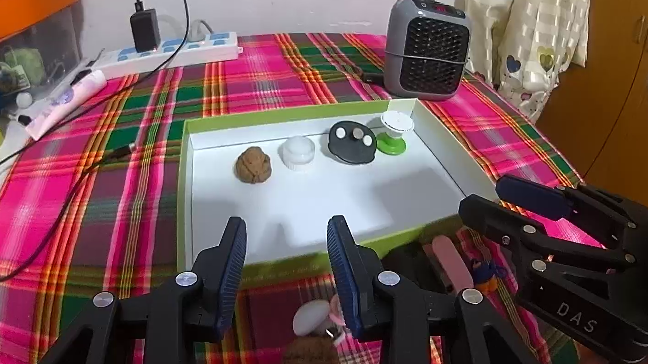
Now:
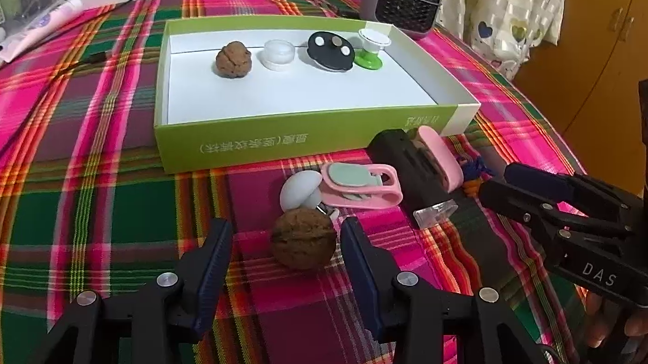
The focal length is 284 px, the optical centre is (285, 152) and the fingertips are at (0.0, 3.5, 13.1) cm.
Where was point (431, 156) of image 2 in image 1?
[441, 273]
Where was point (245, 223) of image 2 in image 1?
[263, 341]
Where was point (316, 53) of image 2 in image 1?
[337, 147]
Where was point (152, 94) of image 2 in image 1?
[176, 201]
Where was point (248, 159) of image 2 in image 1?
[267, 283]
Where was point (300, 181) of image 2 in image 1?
[311, 311]
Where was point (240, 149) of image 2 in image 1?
[260, 274]
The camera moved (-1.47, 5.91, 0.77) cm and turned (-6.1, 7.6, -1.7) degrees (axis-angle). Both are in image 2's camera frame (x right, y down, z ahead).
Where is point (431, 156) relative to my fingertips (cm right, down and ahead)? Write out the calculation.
Match in image 1: (441, 273)
Lens distortion: too large to triangulate
Estimated depth ≈ 16.3 cm
Right of the camera ≈ 9.2 cm
Down from the camera ≈ 0.3 cm
Offset = (right, down, depth) − fingertips = (9.2, 0.3, 16.3) − (0.0, 3.5, 13.1) = (9.2, -3.2, 3.2) cm
Between the fingers? no
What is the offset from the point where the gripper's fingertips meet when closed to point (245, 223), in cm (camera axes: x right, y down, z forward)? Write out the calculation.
Match in image 1: (263, 341)
Lens distortion: too large to triangulate
Estimated depth ≈ 13.9 cm
Right of the camera = (x − centre x) × depth / focal length = (245 − 285) × 13.9 / 284 = -2.0 cm
Down from the camera = (y − centre y) × depth / focal length = (223 − 152) × 13.9 / 284 = 3.5 cm
Offset = (right, down, depth) − fingertips = (-2.0, 3.5, 13.9) − (0.0, 3.5, 13.1) = (-2.0, 0.0, 0.8) cm
Between the fingers? maybe
